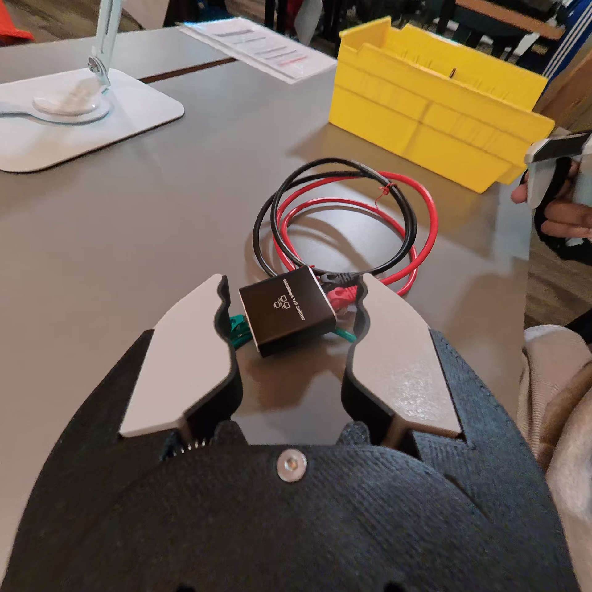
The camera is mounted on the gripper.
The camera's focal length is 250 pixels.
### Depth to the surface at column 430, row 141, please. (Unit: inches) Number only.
13.9

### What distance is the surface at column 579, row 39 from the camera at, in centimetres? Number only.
121.9

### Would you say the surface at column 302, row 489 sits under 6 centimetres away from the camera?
Yes

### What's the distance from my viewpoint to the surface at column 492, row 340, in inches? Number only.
9.2

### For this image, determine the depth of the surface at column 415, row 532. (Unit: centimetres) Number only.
4.1

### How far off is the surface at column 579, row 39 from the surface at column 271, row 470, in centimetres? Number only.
223.5

